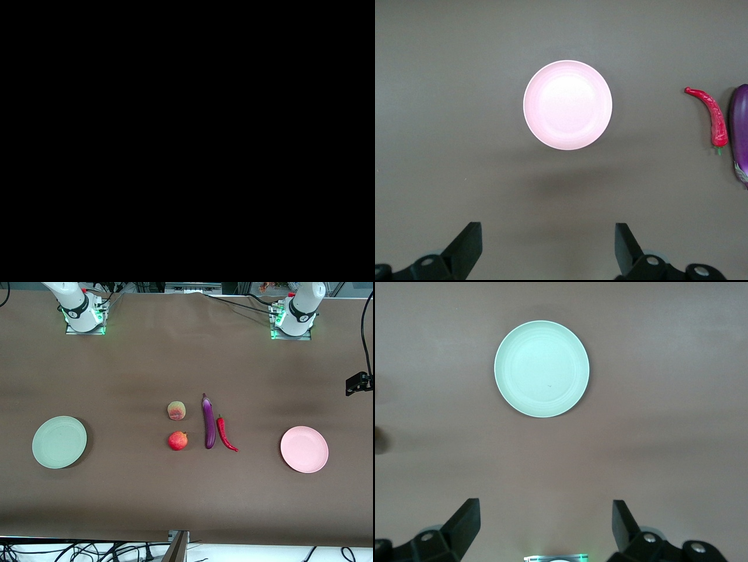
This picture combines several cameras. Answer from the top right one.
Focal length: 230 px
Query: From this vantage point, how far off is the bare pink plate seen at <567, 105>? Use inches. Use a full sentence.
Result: The estimated depth of the bare pink plate seen at <567, 105> from the camera is 20.3 in.
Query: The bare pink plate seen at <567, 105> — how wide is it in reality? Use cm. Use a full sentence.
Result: Side to side, the width of the bare pink plate seen at <567, 105> is about 19.6 cm.
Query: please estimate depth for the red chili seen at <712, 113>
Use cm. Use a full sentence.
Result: Looking through the camera, the red chili seen at <712, 113> is about 50.8 cm away.
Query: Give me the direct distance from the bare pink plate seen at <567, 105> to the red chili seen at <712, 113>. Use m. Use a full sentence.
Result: Measured point to point, the bare pink plate seen at <567, 105> and the red chili seen at <712, 113> are 0.330 m apart.
